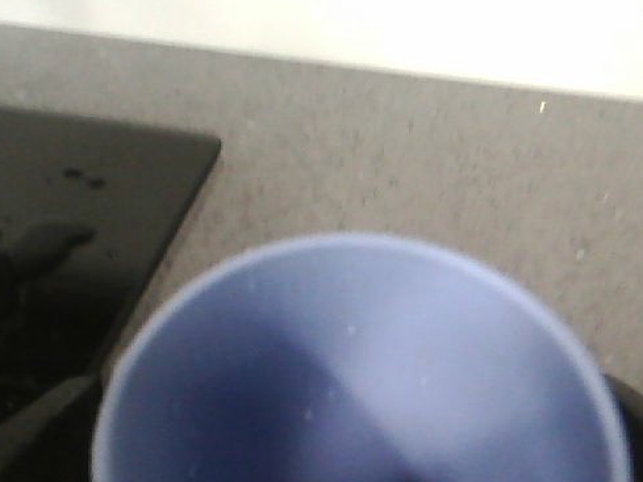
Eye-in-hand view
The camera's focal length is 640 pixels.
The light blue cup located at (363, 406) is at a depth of 12 centimeters.
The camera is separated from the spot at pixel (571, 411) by 9 centimeters.
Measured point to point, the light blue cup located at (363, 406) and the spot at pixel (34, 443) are 6 centimeters apart.
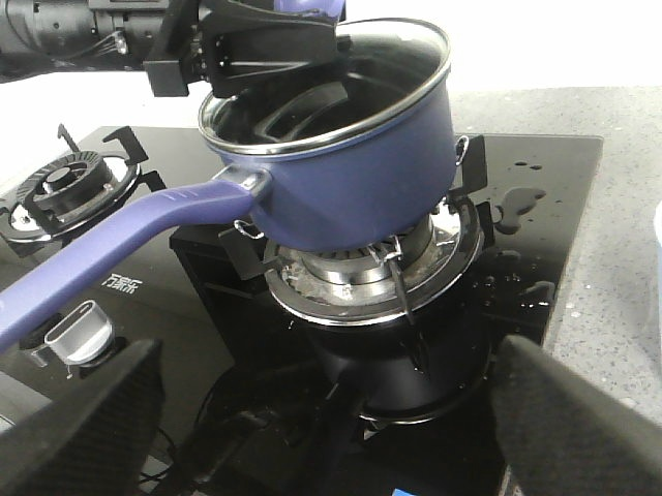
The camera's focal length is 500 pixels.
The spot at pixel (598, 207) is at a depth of 38 centimeters.
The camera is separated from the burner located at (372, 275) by 35 centimeters.
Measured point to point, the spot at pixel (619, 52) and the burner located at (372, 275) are 35 centimeters apart.
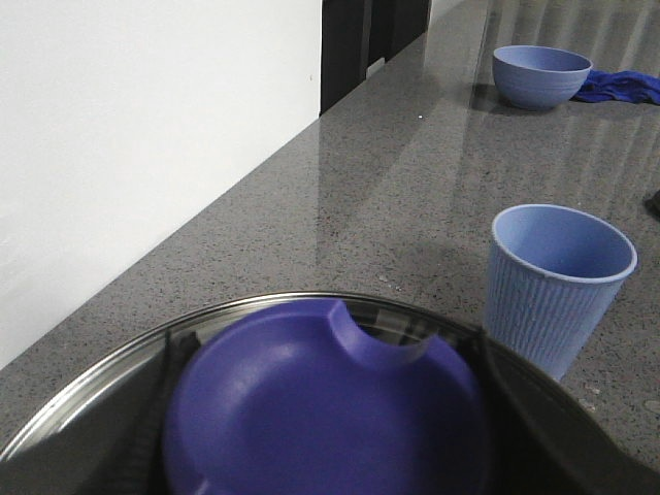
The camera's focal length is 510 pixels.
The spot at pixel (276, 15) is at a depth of 57 centimeters.
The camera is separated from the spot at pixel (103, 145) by 38 centimeters.
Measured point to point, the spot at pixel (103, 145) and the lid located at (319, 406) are 34 centimeters apart.
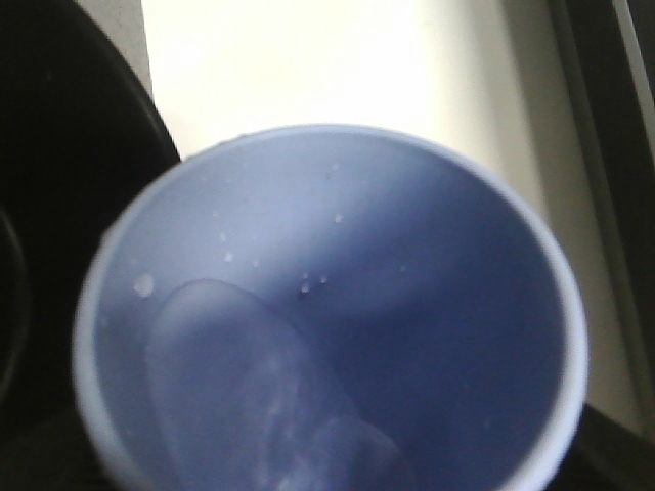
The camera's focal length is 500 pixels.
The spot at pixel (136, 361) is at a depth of 9 centimeters.
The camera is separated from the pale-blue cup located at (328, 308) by 13 centimeters.
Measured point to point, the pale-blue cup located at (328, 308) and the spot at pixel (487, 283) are 5 centimeters apart.
